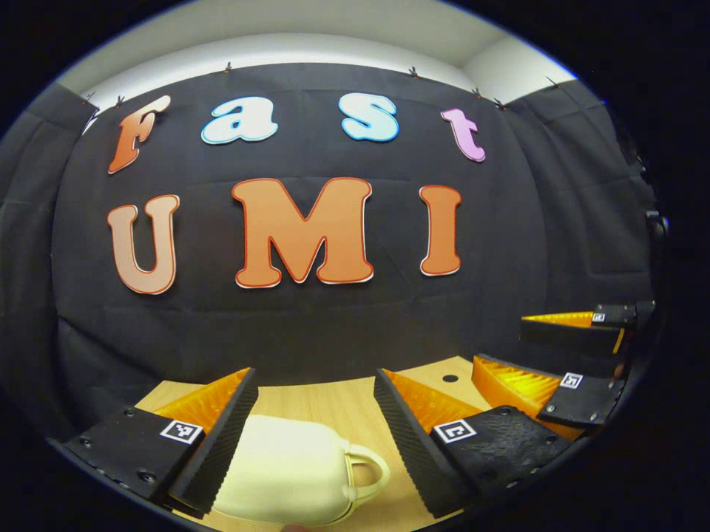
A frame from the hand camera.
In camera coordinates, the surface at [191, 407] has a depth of 0.068m.
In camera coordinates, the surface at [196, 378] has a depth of 0.565m.
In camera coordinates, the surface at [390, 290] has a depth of 0.693m.
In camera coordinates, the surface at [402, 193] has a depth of 0.669m.
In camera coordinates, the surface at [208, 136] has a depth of 0.494m.
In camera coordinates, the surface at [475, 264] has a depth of 0.773m.
